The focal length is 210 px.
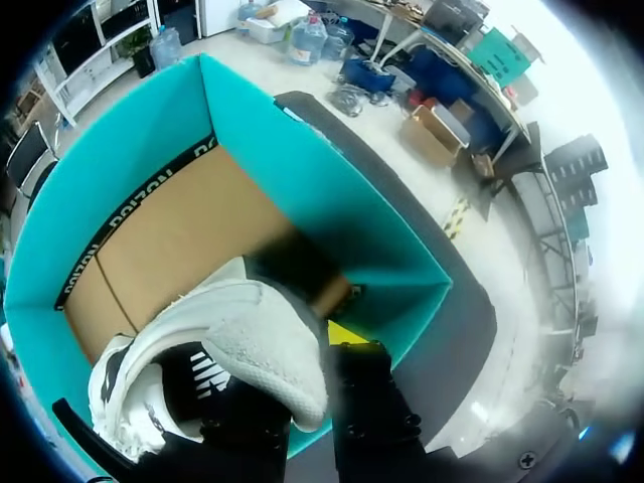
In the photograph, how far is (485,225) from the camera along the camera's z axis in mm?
1440

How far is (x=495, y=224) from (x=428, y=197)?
98.6cm

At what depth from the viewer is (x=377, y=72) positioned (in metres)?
1.239

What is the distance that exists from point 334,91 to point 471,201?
1.449 m

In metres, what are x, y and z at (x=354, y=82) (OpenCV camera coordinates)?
(0.310, -1.288, 1.307)

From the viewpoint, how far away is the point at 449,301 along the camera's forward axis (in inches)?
11.72

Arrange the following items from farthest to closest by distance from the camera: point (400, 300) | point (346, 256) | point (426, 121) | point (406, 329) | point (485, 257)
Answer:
1. point (485, 257)
2. point (426, 121)
3. point (346, 256)
4. point (400, 300)
5. point (406, 329)

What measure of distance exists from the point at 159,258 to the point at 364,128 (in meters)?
1.464

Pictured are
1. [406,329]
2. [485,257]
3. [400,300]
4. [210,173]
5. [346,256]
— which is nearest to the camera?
[406,329]

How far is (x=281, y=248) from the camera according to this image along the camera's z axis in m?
0.248

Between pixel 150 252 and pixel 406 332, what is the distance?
284 mm

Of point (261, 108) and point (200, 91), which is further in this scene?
point (200, 91)

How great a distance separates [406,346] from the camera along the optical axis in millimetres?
102

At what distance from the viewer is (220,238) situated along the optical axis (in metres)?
0.234

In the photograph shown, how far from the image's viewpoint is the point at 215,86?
0.144 metres

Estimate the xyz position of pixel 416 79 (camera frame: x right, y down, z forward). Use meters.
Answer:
(0.948, -1.549, 1.388)

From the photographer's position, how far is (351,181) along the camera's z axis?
0.412ft

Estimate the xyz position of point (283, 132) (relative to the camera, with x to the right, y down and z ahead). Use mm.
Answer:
(-23, -80, 137)

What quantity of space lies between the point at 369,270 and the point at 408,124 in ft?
5.000

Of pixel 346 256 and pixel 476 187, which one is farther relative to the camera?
pixel 476 187

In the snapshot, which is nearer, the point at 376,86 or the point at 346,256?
the point at 346,256

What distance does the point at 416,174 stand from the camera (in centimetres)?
131.9

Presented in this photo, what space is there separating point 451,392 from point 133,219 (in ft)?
1.976
